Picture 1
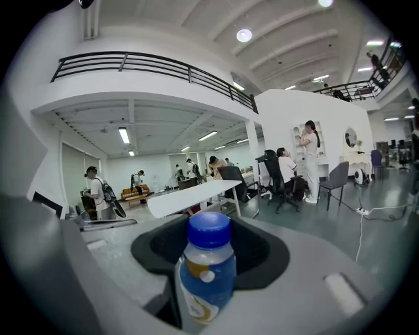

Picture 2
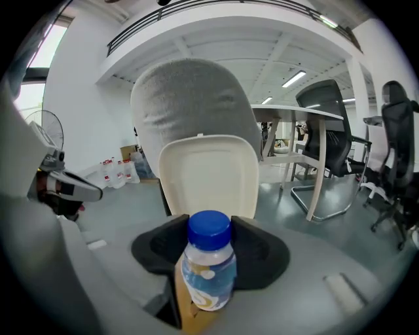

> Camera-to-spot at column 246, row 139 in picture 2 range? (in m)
0.22 metres
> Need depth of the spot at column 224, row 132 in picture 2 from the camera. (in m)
0.19 metres
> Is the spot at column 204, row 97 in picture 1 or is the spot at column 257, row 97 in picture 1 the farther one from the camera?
the spot at column 257, row 97 in picture 1
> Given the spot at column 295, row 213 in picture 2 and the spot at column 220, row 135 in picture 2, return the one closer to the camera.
the spot at column 220, row 135 in picture 2
